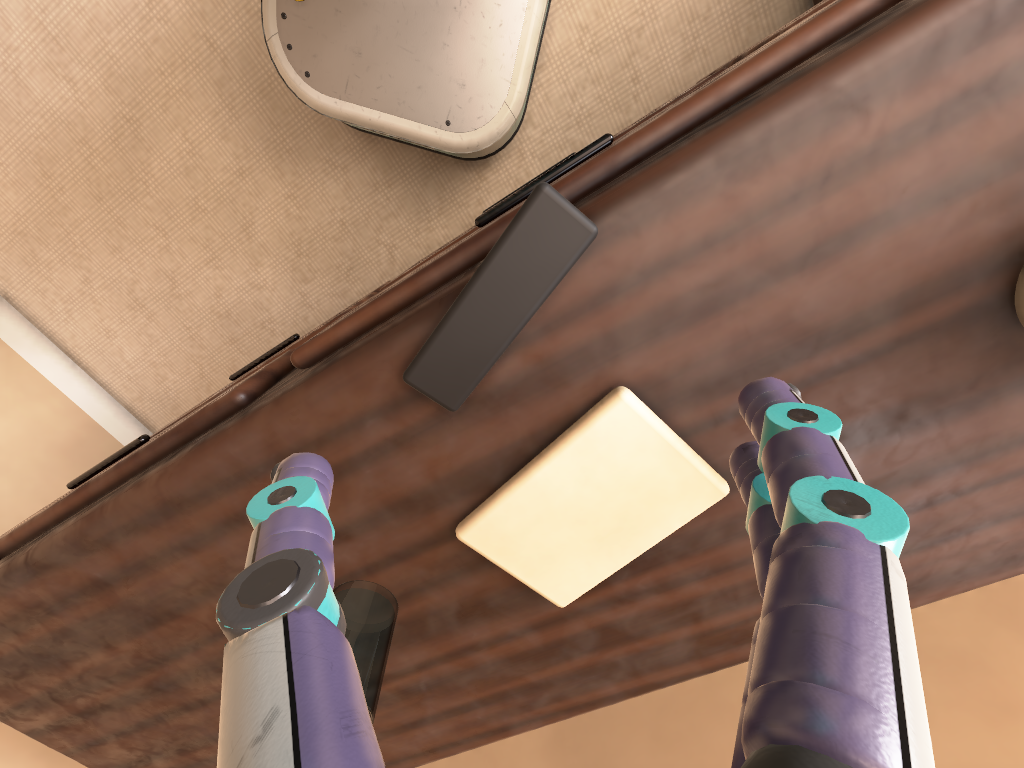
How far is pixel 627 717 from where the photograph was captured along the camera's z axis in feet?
3.62

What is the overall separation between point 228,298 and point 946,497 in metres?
1.37

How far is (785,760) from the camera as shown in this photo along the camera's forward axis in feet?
0.13

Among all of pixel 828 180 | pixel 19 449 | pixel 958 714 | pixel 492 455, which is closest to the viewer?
pixel 828 180

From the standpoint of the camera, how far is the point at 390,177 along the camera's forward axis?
0.96m

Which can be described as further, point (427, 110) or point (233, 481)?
point (427, 110)

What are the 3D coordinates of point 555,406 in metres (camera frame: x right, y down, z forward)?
(0.034, 0.018, 0.330)

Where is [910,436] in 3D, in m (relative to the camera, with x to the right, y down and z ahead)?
(0.324, 0.043, 0.339)

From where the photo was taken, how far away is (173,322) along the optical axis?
1.11 m

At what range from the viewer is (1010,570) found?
40.0 centimetres

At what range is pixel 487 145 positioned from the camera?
734 mm

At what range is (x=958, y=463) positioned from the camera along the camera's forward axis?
34.9 centimetres

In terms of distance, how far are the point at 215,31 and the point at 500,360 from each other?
1.07 meters

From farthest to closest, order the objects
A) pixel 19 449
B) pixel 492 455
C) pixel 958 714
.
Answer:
pixel 19 449
pixel 958 714
pixel 492 455

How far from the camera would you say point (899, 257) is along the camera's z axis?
0.28m

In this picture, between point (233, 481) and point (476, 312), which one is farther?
point (233, 481)

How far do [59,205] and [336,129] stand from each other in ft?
2.32

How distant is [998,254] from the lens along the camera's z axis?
27.9 centimetres

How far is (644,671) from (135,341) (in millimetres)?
1421

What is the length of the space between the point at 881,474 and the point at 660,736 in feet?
3.44

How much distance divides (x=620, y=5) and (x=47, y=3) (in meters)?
1.15

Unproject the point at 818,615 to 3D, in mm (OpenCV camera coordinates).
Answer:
(36, 27, 49)

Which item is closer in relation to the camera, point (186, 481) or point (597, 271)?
point (597, 271)
